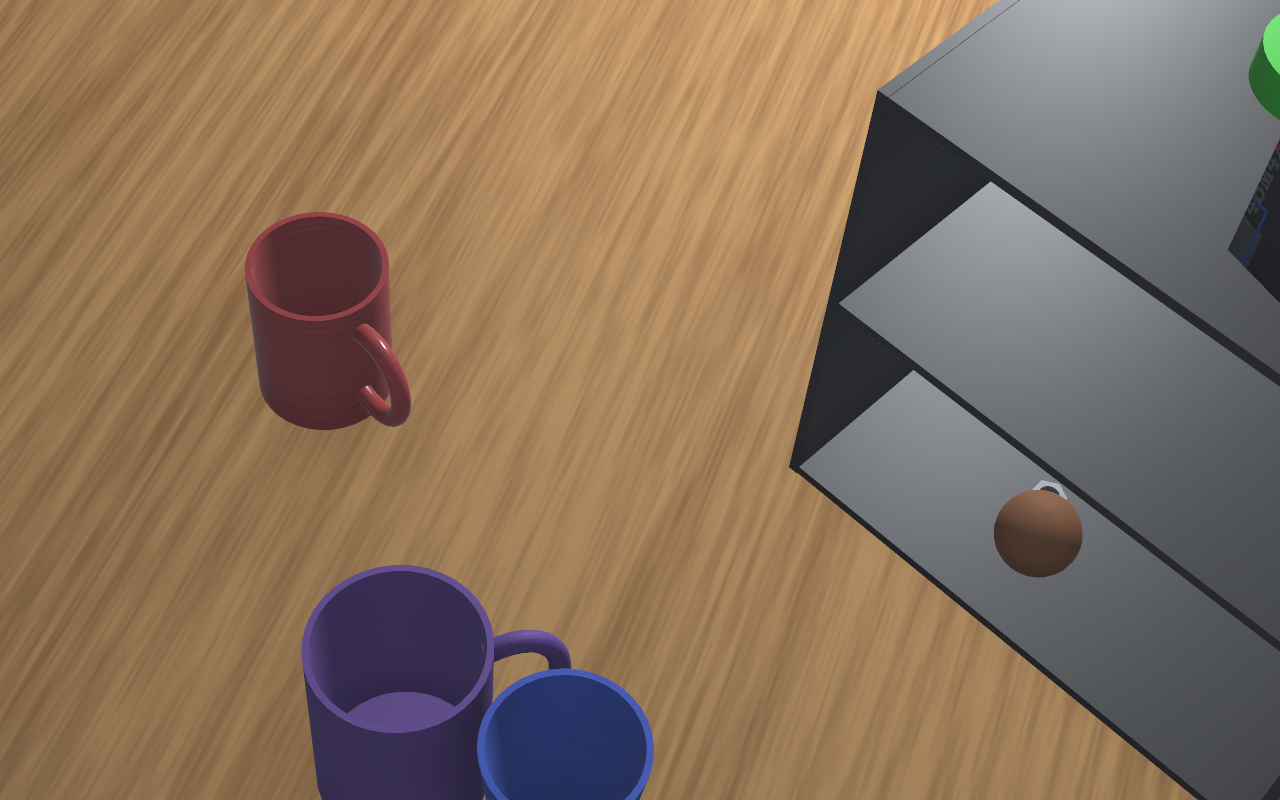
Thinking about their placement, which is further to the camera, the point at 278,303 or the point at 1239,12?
the point at 278,303

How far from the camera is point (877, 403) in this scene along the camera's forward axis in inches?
41.59

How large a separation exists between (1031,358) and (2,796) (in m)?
0.500

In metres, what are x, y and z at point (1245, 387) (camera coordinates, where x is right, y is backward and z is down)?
(0.273, -0.911, -0.006)

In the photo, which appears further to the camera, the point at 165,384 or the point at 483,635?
the point at 165,384

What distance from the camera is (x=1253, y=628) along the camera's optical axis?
0.840 m

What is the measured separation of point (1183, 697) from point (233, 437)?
1.589 ft

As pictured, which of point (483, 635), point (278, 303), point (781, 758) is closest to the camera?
point (483, 635)

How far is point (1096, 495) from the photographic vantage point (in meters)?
0.869

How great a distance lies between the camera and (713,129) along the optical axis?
46.21 inches

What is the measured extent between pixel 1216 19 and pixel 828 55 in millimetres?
384

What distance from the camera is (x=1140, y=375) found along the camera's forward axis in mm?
911

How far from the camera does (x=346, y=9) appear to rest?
1.210m

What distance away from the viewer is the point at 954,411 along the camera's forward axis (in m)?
1.057

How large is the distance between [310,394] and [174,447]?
0.076 meters

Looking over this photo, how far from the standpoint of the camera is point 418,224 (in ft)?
3.654

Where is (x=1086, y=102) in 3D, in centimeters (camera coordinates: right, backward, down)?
(18.2, -82.4, -12.1)
